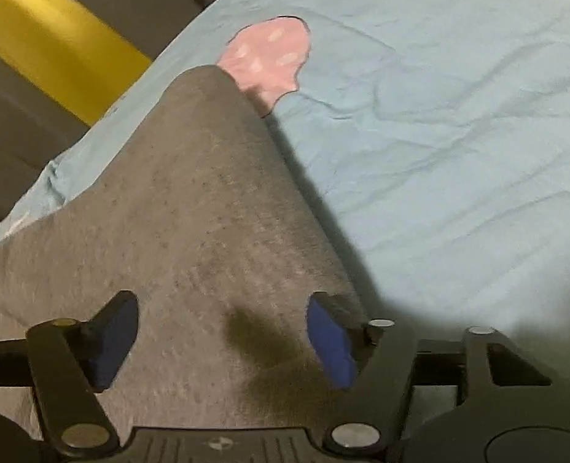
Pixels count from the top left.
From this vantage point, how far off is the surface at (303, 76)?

0.314 m

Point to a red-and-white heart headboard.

no red-and-white heart headboard in this image

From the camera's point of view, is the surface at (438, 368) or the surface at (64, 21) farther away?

the surface at (64, 21)

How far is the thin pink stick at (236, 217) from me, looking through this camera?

can't see any thin pink stick

